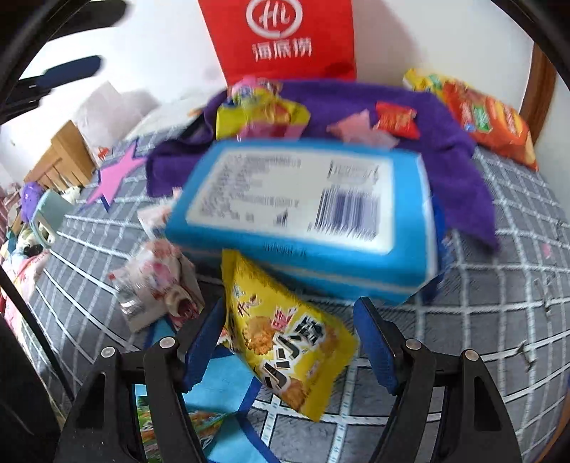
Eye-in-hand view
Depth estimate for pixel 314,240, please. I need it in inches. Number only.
4.0
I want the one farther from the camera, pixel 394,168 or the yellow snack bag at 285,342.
pixel 394,168
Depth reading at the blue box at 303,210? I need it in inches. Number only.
4.3
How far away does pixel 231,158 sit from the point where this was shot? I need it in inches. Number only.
5.5
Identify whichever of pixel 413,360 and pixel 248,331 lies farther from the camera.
pixel 248,331
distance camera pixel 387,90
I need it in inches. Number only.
9.3
